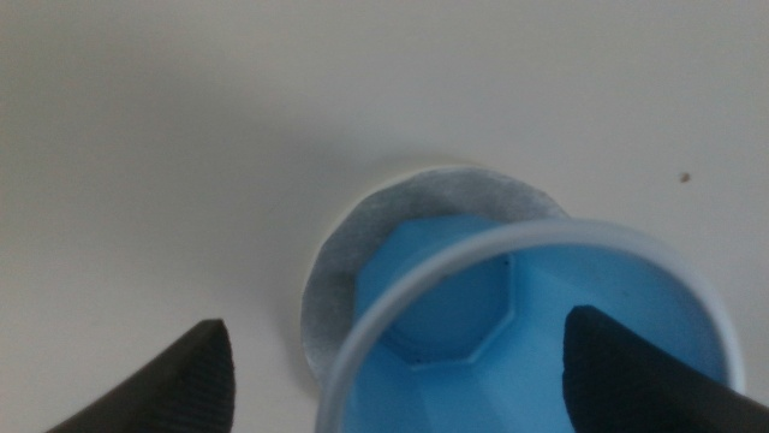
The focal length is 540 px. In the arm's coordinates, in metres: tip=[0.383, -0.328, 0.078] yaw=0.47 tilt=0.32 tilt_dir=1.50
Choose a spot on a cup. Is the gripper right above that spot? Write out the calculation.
Cup: pixel (528, 325)
Spot straight below the gripper: (384, 310)
Error right in the picture ≈ 0.042 m
Error up in the picture ≈ -0.009 m
Picture right, in the arm's axes = (cos(yaw), sin(yaw)) = (cos(0.47), sin(0.47)) = (0.892, 0.453)
Picture up, in the arm's axes = (-sin(yaw), cos(yaw)) = (-0.453, 0.892)
Move = error right × picture right + error up × picture up = 0.042 × (0.892, 0.453) + (-0.009) × (-0.453, 0.892) = (0.042, 0.011) m
Goal = tip + move = (0.383, -0.328) + (0.042, 0.011) = (0.425, -0.317) m
Length of the move = √(0.042² + 0.011²) = 0.043 m
Lined up (within 0.02 m)? 0.043 ≥ 0.02, so no
